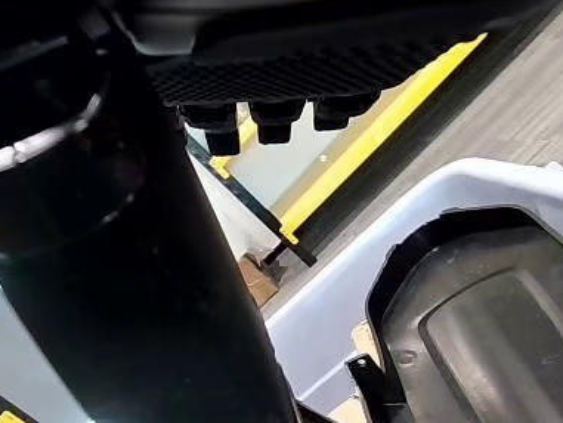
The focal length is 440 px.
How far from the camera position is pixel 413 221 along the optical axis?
0.39m

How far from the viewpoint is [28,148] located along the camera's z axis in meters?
0.05

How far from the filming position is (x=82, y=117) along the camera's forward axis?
1.92 inches

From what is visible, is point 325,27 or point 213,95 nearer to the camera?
point 325,27

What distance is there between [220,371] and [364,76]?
0.05m

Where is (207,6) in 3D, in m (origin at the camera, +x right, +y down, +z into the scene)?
(-0.008, -0.022, 0.050)

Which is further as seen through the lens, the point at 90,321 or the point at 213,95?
the point at 213,95

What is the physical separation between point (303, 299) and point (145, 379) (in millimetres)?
358

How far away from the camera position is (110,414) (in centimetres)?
6.2

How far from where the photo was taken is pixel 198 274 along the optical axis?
0.06 m

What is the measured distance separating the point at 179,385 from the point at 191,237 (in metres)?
0.02

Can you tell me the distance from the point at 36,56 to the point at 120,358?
3.8cm

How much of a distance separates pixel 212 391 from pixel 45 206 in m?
0.04

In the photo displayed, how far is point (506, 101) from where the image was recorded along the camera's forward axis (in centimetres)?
155.4

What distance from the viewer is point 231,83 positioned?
0.07m

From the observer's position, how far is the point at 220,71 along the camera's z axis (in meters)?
0.07

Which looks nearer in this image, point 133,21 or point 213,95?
point 133,21

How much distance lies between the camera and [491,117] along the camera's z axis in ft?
5.05

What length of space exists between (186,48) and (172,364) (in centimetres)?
4.2

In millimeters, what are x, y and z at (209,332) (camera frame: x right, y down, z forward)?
(-10, 17, 62)

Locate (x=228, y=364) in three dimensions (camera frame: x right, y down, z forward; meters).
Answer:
(-0.008, 0.023, 0.065)
